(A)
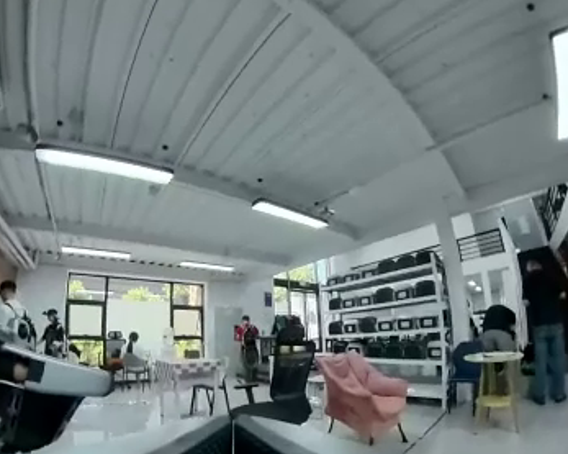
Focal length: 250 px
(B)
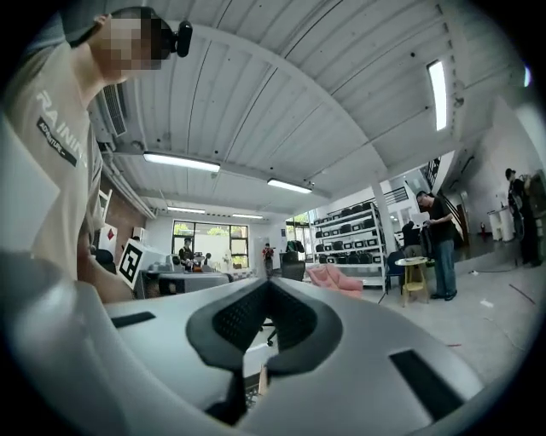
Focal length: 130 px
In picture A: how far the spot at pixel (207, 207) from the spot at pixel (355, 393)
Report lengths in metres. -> 2.93 m
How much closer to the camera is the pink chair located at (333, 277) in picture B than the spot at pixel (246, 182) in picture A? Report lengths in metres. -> 1.16 m
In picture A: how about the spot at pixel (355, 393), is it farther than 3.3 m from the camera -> nope
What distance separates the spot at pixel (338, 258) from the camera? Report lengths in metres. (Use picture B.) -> 3.25 m
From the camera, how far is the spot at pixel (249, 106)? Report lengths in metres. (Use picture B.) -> 1.33 m
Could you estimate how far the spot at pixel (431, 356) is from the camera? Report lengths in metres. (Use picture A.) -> 2.87 m
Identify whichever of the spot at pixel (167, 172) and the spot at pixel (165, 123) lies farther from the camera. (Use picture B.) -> the spot at pixel (167, 172)
